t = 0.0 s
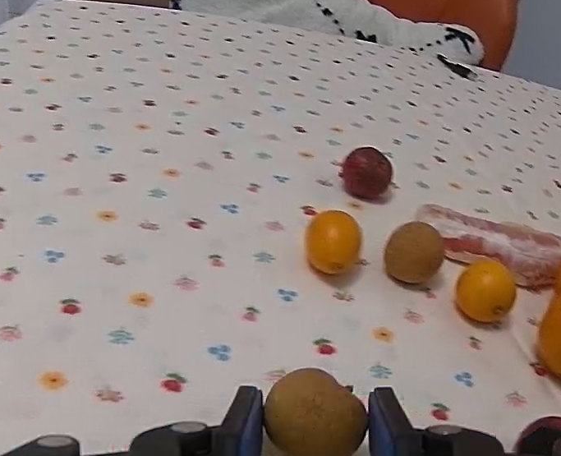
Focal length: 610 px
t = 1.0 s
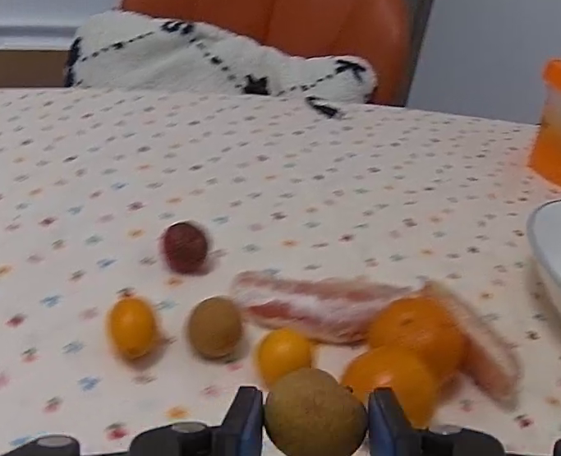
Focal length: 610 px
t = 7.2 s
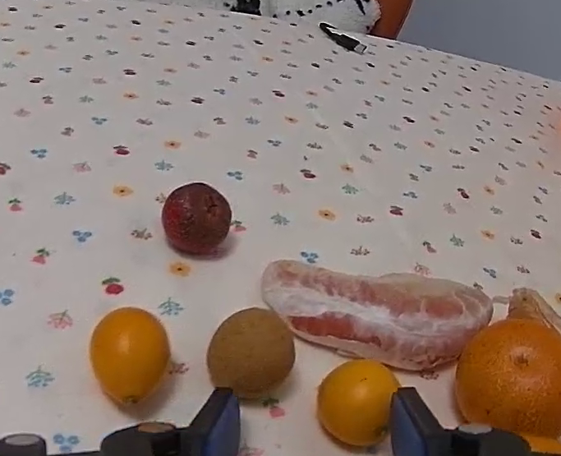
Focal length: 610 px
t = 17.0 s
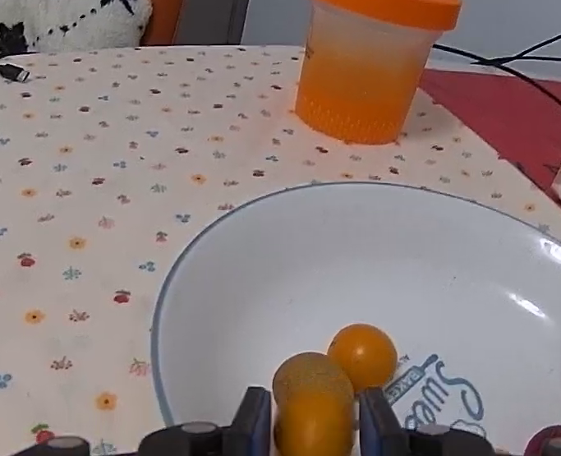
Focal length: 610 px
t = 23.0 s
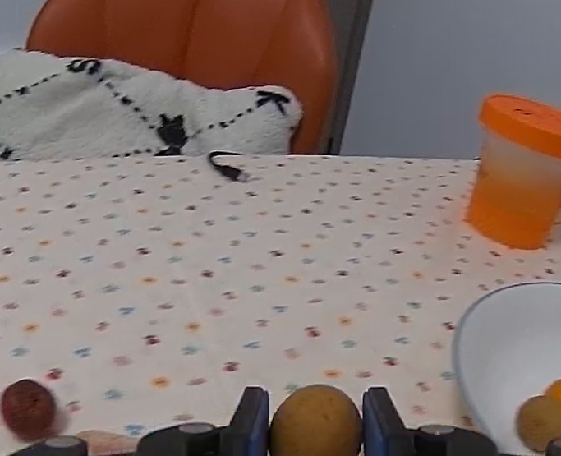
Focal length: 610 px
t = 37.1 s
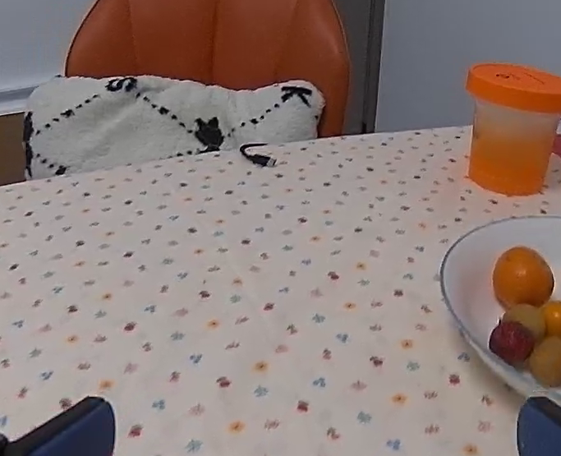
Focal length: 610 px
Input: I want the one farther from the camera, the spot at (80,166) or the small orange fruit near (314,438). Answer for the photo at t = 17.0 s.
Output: The spot at (80,166)
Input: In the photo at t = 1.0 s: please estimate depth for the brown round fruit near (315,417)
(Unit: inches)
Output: 5.6 inches
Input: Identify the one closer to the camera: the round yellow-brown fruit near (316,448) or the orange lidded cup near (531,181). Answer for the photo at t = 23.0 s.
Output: The round yellow-brown fruit
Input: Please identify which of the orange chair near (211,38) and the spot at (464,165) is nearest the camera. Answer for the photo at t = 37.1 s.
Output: The spot at (464,165)
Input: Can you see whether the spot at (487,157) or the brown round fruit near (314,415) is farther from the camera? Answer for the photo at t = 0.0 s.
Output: The spot at (487,157)
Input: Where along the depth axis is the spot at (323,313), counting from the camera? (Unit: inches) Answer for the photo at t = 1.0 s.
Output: 10.8 inches
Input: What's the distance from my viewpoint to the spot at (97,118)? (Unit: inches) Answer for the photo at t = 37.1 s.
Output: 34.7 inches
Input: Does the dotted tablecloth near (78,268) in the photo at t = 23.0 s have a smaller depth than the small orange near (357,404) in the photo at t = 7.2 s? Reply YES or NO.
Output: NO
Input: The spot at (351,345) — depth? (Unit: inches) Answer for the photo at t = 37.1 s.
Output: 13.9 inches
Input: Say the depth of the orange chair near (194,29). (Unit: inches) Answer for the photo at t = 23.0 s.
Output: 36.2 inches
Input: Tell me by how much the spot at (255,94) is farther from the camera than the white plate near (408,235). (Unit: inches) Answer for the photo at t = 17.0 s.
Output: 6.1 inches
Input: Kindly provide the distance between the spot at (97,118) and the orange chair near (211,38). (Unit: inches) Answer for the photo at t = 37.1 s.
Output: 10.0 inches
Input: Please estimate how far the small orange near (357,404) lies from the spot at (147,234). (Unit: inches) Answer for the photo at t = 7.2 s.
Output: 4.2 inches
